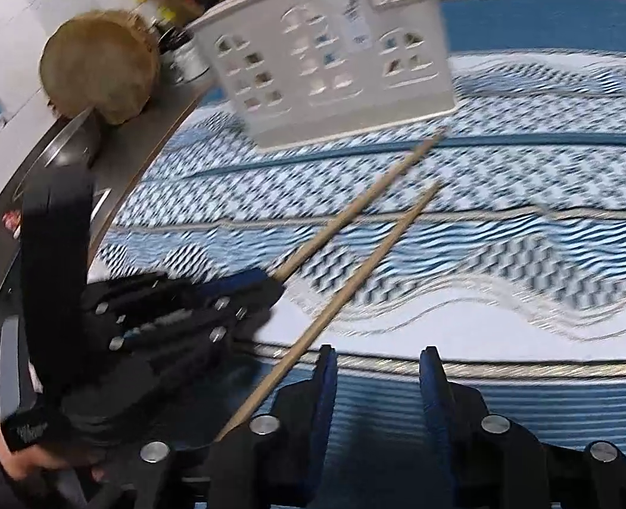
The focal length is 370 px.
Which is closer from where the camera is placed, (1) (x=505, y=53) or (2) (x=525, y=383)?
(2) (x=525, y=383)

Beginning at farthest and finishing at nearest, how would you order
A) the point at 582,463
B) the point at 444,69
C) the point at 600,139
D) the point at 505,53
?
1. the point at 505,53
2. the point at 444,69
3. the point at 600,139
4. the point at 582,463

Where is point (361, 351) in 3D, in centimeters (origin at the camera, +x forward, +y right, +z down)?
(19.1, 2.5, 5.2)

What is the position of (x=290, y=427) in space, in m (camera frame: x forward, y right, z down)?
(0.084, -0.007, 0.043)

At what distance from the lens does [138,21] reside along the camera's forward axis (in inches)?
22.71

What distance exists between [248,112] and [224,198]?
0.260 feet

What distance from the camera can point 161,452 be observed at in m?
0.072

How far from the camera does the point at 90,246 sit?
0.445 meters

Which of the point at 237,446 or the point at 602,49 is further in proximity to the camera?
the point at 602,49

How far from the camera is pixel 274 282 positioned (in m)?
0.228

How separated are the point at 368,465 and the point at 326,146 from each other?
0.805 ft

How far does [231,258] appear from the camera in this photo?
0.276m

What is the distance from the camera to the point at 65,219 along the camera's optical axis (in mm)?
104

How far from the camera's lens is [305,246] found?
249mm

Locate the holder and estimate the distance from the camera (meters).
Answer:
(328, 50), 0.242 meters

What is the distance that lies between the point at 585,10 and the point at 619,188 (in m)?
0.326

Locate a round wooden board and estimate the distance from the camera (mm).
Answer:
[99, 65], 625 mm

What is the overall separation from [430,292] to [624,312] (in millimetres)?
109

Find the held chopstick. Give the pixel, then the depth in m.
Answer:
[364, 202], 0.252 m

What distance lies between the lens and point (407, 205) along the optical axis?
23.5 cm
